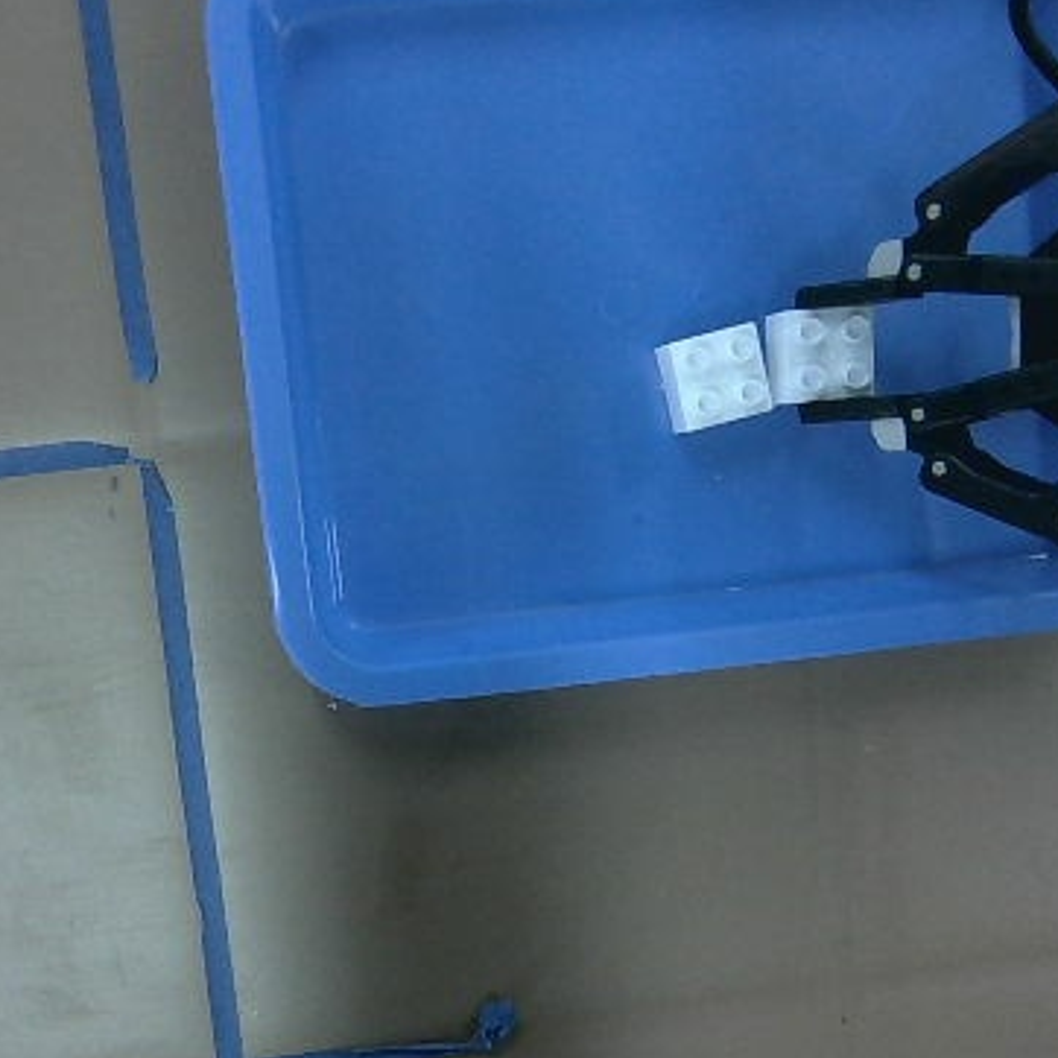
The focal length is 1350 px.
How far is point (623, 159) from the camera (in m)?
0.490
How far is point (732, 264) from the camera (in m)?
0.497
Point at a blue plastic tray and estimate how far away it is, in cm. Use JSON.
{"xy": [524, 159], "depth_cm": 48.7}
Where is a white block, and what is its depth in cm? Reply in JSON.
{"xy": [711, 375], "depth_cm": 48.2}
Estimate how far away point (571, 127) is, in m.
0.487
